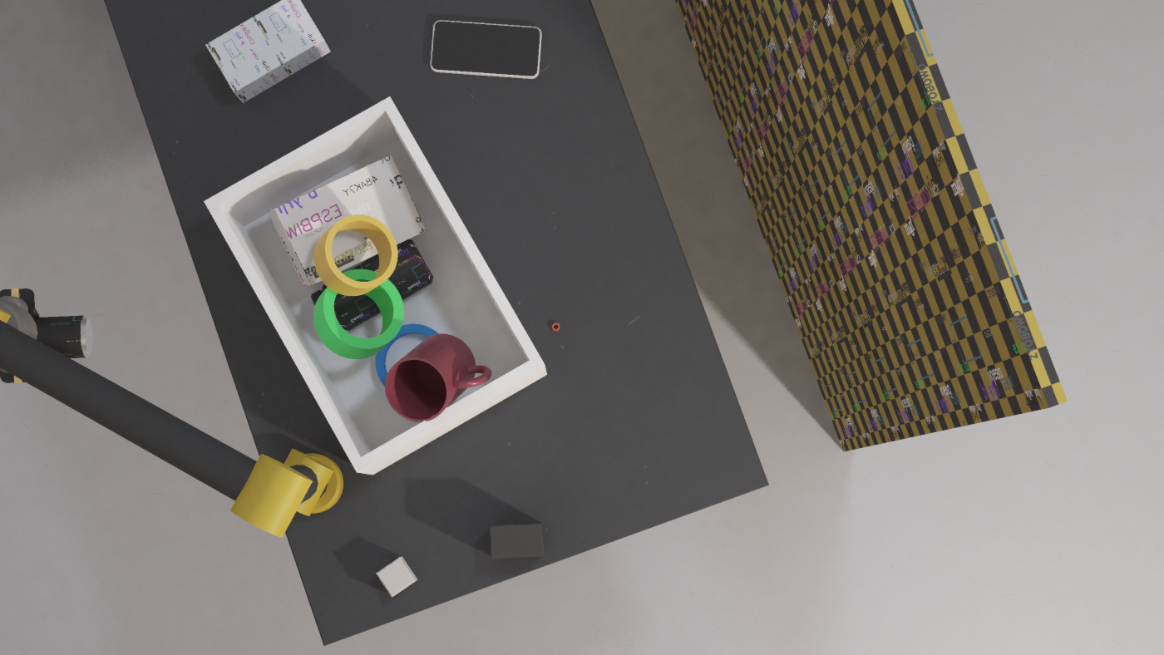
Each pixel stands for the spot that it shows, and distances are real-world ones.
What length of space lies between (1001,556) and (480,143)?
136.5 centimetres

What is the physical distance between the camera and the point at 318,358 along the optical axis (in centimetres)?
233.6

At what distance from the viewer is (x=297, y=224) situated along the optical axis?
2228mm

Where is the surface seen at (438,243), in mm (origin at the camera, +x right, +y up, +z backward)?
(-188, 109, -2352)

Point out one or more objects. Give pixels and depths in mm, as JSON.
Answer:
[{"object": "mug", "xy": [426, 384], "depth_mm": 2262}]

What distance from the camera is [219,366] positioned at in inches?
126.73

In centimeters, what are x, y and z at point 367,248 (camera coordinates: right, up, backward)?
(-26.9, 9.9, -225.6)

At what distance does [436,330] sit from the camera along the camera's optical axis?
92.13 inches

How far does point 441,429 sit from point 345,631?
300 millimetres

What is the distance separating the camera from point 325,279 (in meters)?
2.190

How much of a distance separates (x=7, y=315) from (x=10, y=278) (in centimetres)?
132.9

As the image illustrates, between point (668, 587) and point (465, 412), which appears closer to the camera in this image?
point (465, 412)

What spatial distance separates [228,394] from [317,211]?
41.64 inches

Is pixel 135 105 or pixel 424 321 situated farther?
pixel 135 105

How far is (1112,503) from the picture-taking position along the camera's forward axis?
10.488 ft

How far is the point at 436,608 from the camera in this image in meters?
3.177

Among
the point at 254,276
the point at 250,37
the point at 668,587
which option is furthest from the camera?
the point at 668,587

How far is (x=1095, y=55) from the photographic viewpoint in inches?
129.06
